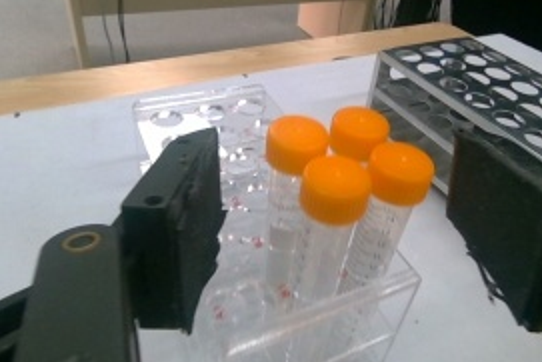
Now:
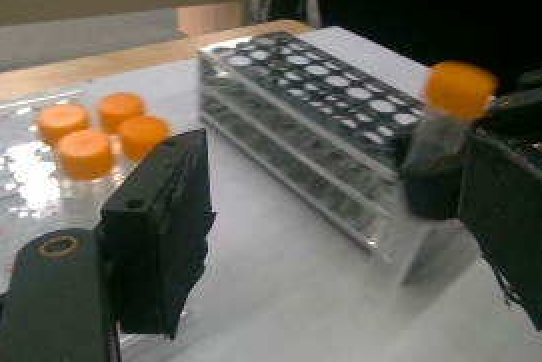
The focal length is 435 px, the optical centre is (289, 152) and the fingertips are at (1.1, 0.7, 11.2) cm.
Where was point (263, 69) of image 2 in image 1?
[460, 81]
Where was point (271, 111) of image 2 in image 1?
[459, 125]
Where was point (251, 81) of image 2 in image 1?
[446, 93]
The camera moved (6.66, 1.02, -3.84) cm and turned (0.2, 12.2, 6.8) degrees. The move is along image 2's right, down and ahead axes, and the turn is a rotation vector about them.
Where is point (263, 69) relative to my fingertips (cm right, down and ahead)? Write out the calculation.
Match in image 1: (460, 81)
Lens distortion: small
Corrected for the turn = (460, 81) rotated by (-0.2, -12.2, -6.8) degrees = (351, 73)
Parallax in x = 351 - 263 = 88 px
Pixels from centre = 351 - 289 = 62 px
Depth = (focal length · move right - pixels from centre · move ahead) / parallax = (435 · 6.66 - 62 · (-3.84)) / 88 = (2897.1 - (-238.08)) / 88 = 3135.18 / 88 = 35.6 cm
Right of the camera = (x - centre x) · depth / focal length = (263 - 289) · 35.6 / 435 = -2.1 cm
Down from the camera = (y - centre y) · depth / focal length = (69 - 152) · 35.6 / 435 = -6.8 cm
From the fingertips = (right, down, depth) - fingertips = (-2.1, -6.8, 35.6) - (1.1, 0.7, 11.2) = (-3.2, -7.5, 24.4) cm
Between the fingers? no
